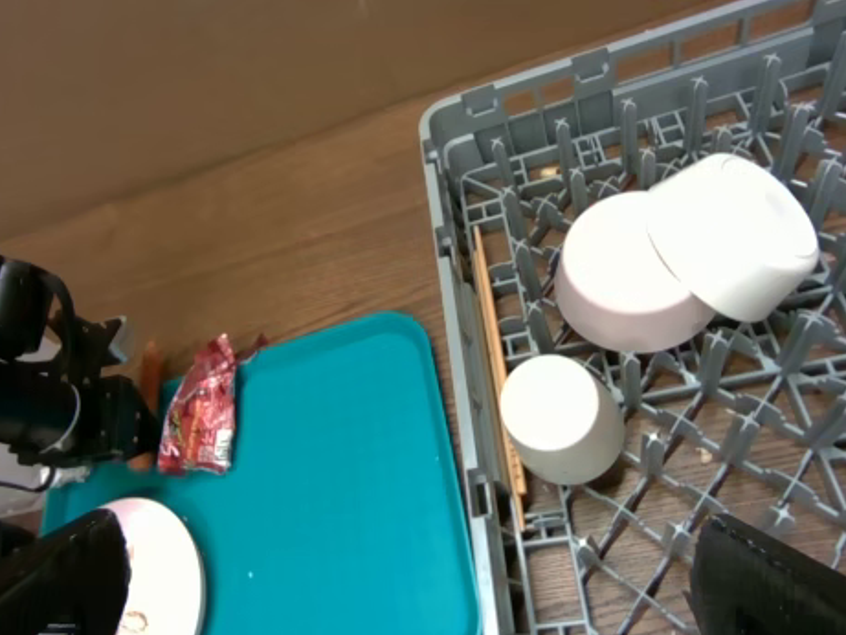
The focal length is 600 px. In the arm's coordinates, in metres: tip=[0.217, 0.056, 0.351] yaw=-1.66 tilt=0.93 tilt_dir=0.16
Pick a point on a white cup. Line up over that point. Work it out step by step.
White cup: pixel (556, 408)
Going straight down, the gripper lands at: (576, 604)
Gap right in the picture: about 0.009 m, after correcting for the viewing angle (in raw pixels, the point is left of the landing spot)
Gap up in the picture: about 0.099 m
Picture right, in the arm's axes = (cos(yaw), sin(yaw)) = (cos(-1.66), sin(-1.66)) = (-0.089, -0.996)
Picture up, in the arm's axes = (-sin(yaw), cos(yaw)) = (0.996, -0.089)
Move = gap right * picture right + gap up * picture up = 0.009 * (-0.089, -0.996) + 0.099 * (0.996, -0.089) = (0.098, -0.018) m
Goal = tip + move = (0.217, 0.056) + (0.098, -0.018) = (0.315, 0.038) m
Length of the move = sqrt(0.098^2 + (-0.018)^2) = 0.100 m
Lined up already (within 0.02 m)? 0.100 >= 0.02, so no
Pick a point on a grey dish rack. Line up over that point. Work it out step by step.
Grey dish rack: pixel (813, 426)
Going straight down, the gripper lands at: (576, 604)
Gap right in the picture: about 0.161 m
Gap up in the picture: about 0.102 m
Picture right, in the arm's axes = (cos(yaw), sin(yaw)) = (cos(-1.66), sin(-1.66)) = (-0.089, -0.996)
Picture up, in the arm's axes = (-sin(yaw), cos(yaw)) = (0.996, -0.089)
Move = gap right * picture right + gap up * picture up = 0.161 * (-0.089, -0.996) + 0.102 * (0.996, -0.089) = (0.087, -0.169) m
Goal = tip + move = (0.217, 0.056) + (0.087, -0.169) = (0.304, -0.113) m
Length of the move = sqrt(0.087^2 + (-0.169)^2) = 0.190 m
Lined up already (within 0.02 m)? 0.190 >= 0.02, so no
